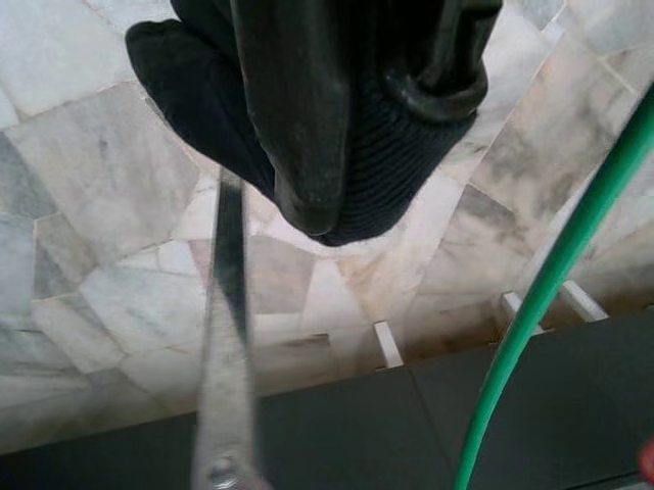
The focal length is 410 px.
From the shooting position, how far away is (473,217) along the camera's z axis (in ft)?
3.210

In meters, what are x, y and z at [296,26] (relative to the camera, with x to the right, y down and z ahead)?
(-0.005, -0.039, 0.070)

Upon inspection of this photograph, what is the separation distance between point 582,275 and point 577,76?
621 mm

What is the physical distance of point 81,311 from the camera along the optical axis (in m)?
0.931

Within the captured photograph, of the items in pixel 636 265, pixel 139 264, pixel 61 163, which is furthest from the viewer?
pixel 636 265

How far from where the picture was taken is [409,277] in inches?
41.64

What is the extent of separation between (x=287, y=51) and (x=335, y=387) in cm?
90.1

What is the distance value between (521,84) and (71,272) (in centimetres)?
98.8

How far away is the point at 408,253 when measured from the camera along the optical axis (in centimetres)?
100.7

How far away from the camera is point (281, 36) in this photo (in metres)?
0.072

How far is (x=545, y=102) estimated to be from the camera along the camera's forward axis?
2.727 feet

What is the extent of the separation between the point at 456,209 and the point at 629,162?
0.906 meters

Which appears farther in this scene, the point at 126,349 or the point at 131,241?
the point at 126,349

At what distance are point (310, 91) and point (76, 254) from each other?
926 millimetres

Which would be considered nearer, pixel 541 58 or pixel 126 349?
pixel 541 58

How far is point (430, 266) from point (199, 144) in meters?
0.989

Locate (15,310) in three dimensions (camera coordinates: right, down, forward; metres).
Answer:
(-0.678, 0.129, 0.900)

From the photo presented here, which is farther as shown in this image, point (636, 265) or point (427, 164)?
point (636, 265)

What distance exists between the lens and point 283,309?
1.038 m

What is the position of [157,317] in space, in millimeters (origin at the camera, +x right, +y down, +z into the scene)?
(-401, 157, 981)

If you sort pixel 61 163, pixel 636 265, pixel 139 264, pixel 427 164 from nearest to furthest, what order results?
pixel 427 164, pixel 61 163, pixel 139 264, pixel 636 265

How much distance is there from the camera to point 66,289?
2.922 feet

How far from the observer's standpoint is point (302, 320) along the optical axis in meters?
1.076
